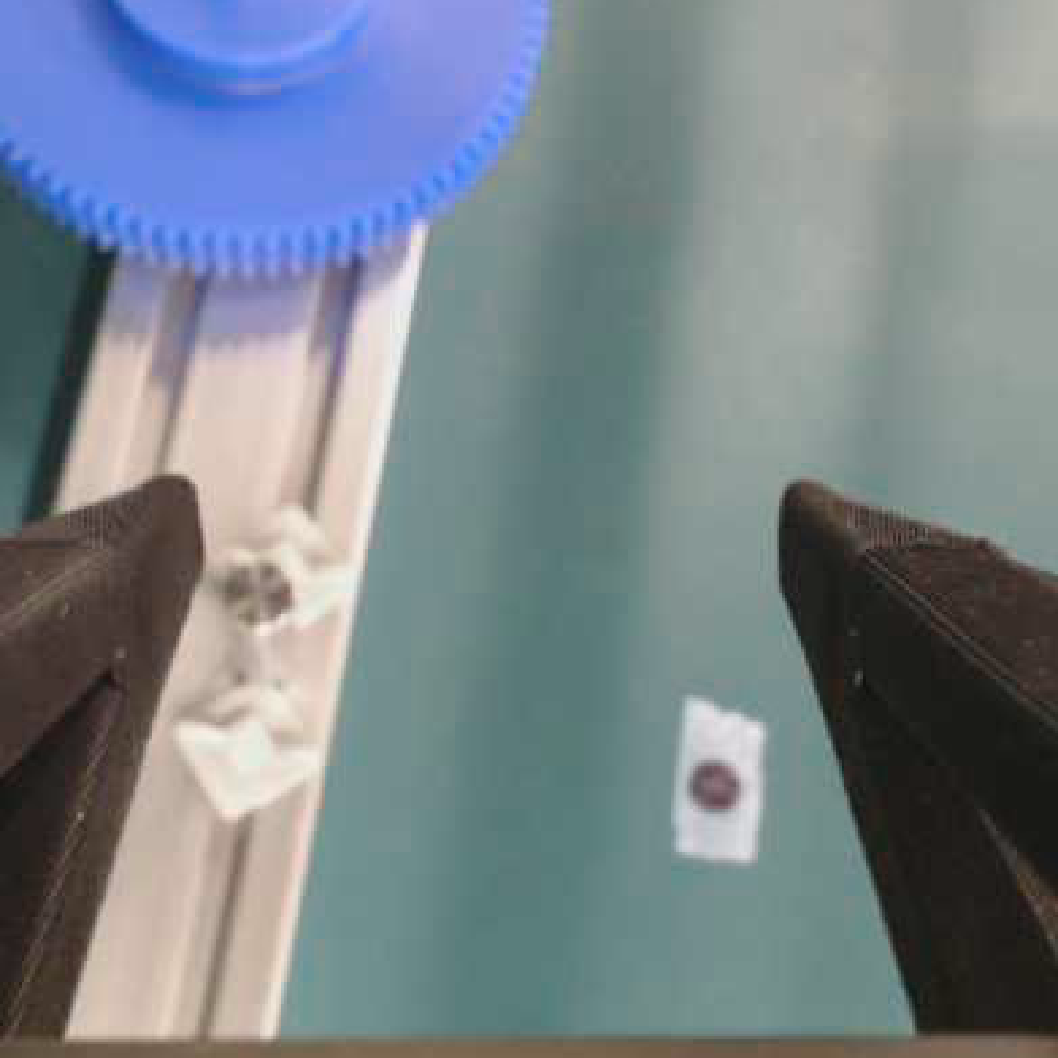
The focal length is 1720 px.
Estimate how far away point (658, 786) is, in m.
0.342
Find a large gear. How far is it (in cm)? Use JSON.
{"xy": [220, 109], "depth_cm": 31.8}
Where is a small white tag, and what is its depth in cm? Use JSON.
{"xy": [721, 772], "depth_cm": 34.6}
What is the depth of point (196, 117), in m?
0.318
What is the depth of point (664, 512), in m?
0.365
